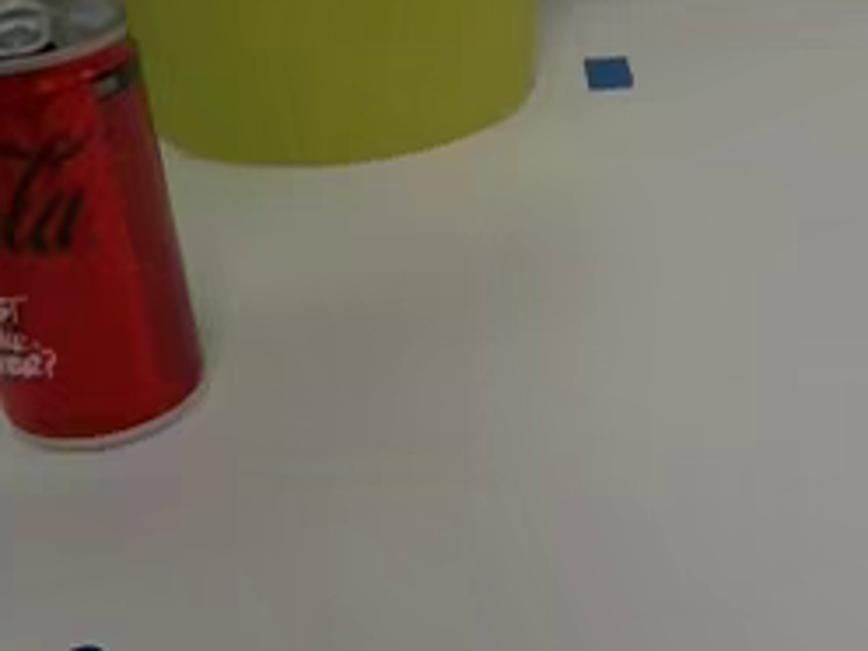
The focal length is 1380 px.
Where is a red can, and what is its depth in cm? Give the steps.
Position in the image: (54, 222)
Opposite edges: (4, 2), (114, 443)
Span in pixels = √((114 - 4)² + (443 - 2)²) = 455 px
Physical span ≈ 11.4 cm
Distance = focal length · physical span / span in pixels = 1380 · 11.4 / 455 = 34.6 cm
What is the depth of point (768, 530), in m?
0.315
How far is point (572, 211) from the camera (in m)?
0.464
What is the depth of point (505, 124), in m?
0.535
